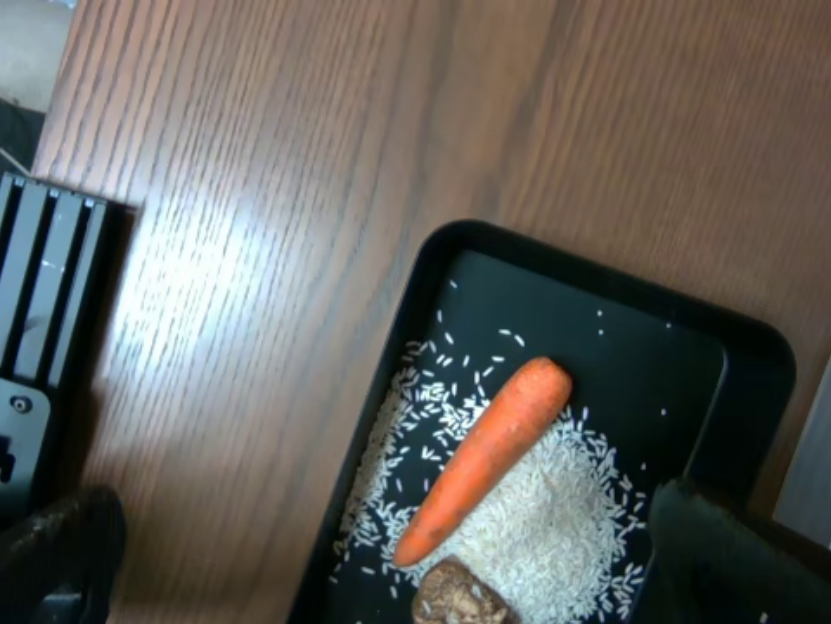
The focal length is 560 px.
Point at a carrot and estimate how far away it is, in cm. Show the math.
Pixel: (520, 415)
Opposite edges: (402, 565), (556, 367)
Apparent size = sqrt((556 - 402)**2 + (565 - 367)**2) = 251 px
Physical size ~ 13.3 cm
Depth = focal length * physical size / apparent size = 560 * 13.3 / 251 = 29.7 cm
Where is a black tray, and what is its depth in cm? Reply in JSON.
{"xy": [682, 357], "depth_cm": 29.8}
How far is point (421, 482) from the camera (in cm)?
30.7
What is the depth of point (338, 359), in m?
0.308
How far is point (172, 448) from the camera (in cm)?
31.4
